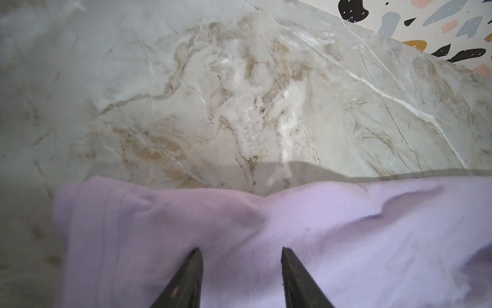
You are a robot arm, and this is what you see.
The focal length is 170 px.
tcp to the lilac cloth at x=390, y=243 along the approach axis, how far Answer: I'd say 38 mm.
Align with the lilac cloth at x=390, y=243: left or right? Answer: Looks like right.
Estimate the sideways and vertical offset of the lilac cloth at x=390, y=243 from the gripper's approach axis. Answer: Go 125 mm right and 34 mm down.
